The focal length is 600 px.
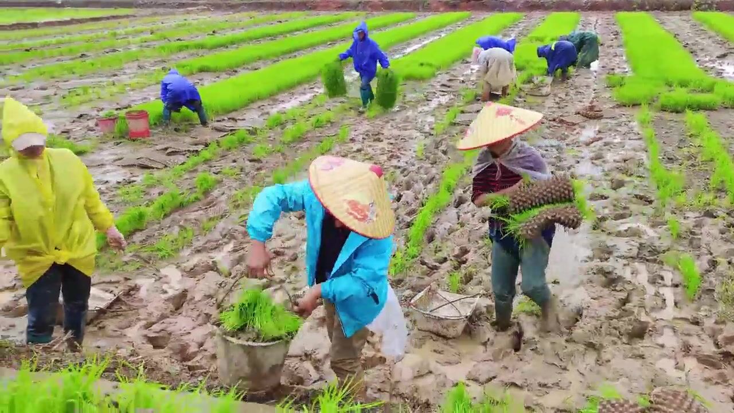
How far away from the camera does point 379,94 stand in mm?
9422

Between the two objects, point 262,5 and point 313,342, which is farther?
point 262,5

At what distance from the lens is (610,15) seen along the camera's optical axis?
81.8 feet

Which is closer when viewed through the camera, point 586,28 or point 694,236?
point 694,236

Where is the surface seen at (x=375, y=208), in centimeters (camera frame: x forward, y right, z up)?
(239, 3, -1)

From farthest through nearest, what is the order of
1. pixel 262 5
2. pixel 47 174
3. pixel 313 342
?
1. pixel 262 5
2. pixel 313 342
3. pixel 47 174

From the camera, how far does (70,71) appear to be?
42.1 ft

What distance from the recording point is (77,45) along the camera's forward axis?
55.1 ft

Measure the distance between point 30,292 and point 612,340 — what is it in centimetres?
323

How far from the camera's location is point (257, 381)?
8.56 feet

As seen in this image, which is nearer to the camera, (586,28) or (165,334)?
(165,334)

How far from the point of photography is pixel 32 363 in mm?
2600

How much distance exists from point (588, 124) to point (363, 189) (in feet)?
23.7

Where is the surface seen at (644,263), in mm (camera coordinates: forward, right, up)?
(4586, 2117, -431)

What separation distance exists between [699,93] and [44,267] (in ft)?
32.7

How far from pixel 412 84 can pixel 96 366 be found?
10.1 m

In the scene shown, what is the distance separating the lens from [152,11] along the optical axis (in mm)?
29922

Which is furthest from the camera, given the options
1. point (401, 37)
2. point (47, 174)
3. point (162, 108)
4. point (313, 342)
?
point (401, 37)

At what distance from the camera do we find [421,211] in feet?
18.1

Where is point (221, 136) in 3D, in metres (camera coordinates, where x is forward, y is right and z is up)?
(8.17, -1.98, 0.96)

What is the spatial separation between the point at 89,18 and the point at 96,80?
14.6 meters

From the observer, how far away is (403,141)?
7996 millimetres

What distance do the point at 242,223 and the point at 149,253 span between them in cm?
89
